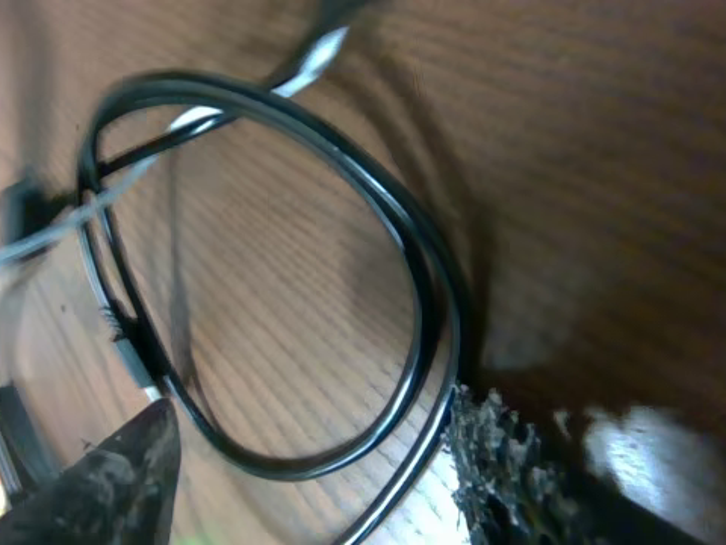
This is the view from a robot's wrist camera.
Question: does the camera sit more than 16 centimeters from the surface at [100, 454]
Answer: No

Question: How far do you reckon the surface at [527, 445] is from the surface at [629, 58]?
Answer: It comes to 5.8 centimeters.

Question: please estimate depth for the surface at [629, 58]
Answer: Roughly 7.4 centimeters from the viewpoint.

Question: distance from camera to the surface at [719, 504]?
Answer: Looks like 7.5 centimeters.

